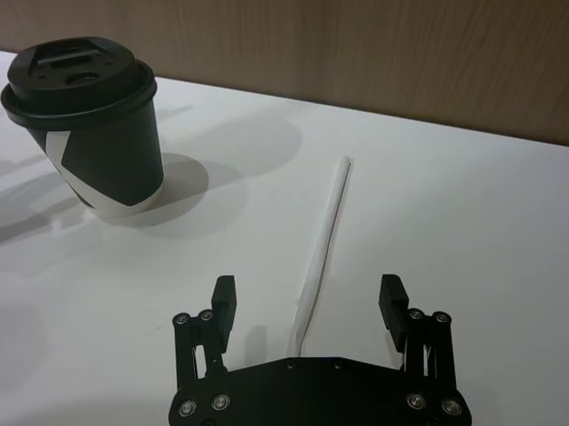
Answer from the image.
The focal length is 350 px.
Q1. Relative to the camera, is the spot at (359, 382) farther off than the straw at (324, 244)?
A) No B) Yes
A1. A) No

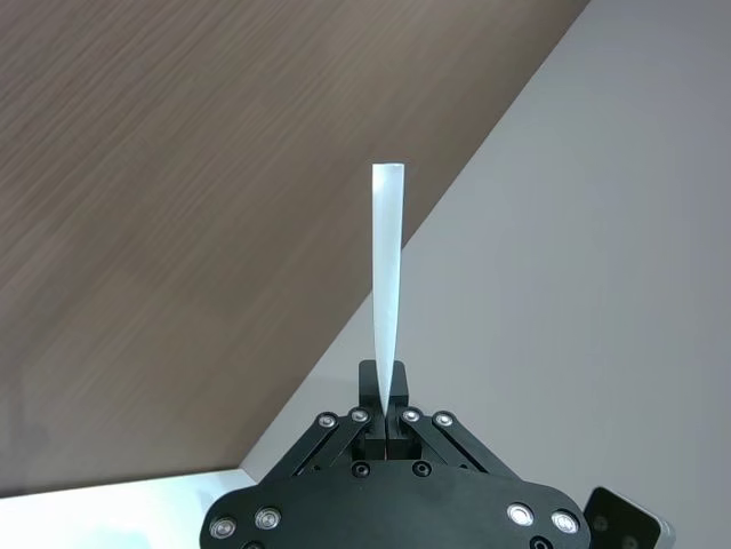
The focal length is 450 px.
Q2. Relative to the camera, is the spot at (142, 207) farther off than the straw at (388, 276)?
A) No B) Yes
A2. B) Yes

